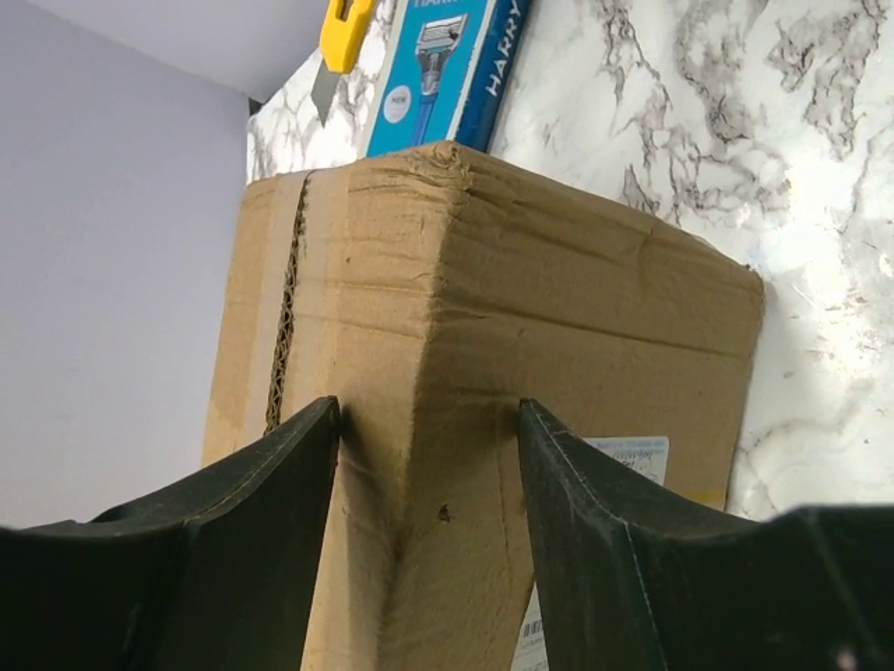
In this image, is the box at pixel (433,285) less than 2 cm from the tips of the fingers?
no
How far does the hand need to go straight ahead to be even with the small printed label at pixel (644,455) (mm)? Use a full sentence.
Measured along the approach axis, the fingertips are short of the small printed label at pixel (644,455) by 11 mm.
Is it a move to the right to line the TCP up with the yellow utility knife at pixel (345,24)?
no
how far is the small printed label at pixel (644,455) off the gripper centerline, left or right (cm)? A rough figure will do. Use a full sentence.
The left/right gap between the gripper fingers and the small printed label at pixel (644,455) measures 7 cm right.
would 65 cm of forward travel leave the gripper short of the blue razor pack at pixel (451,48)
no
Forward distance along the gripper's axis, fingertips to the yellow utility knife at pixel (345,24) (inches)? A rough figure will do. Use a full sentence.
The yellow utility knife at pixel (345,24) lies ahead of the gripper tips, along the gripper axis, by 6 in.
